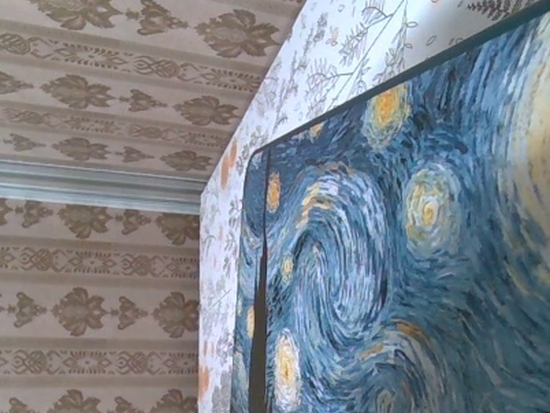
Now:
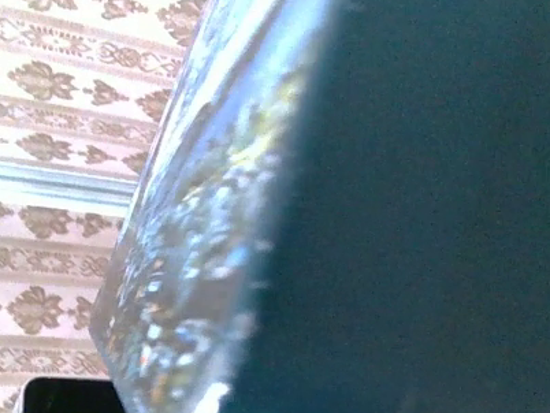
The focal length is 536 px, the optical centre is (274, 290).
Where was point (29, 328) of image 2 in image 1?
[74, 330]
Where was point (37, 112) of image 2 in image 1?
[73, 119]
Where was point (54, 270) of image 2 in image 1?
[95, 270]
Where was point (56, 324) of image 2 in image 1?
[100, 325]
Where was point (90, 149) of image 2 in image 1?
[128, 150]
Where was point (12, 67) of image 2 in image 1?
[47, 81]
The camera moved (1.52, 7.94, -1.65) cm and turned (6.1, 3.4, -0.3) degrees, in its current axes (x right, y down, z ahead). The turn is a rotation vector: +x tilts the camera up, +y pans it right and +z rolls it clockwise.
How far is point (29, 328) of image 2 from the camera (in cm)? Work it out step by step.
Match in image 1: (74, 330)
Lens distortion: small
Without the rotation = (74, 330) rotated by (-6.1, -3.4, 0.3) degrees = (33, 389)
Parallax in y = 389 - 328 = 61 px
Pixels from centre = 389 - 290 = 99 px
Depth = (focal length * move down - pixels from centre * move ahead) / parallax = (536 * 7.94 - 99 * (-1.65)) / 61 = (4255.84 - (-163.35)) / 61 = 4419.19 / 61 = 72.4 cm
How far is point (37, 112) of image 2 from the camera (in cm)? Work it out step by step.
Match in image 1: (73, 119)
Lens distortion: small
Without the rotation = (73, 119) rotated by (-6.1, -3.4, 0.3) degrees = (43, 176)
Parallax in y = 176 - 112 = 64 px
Pixels from centre = 176 - 290 = -114 px
Depth = (focal length * move down - pixels from centre * move ahead) / parallax = (536 * 7.94 - (-114) * (-1.65)) / 64 = (4255.84 - 188.1) / 64 = 4067.74 / 64 = 63.6 cm
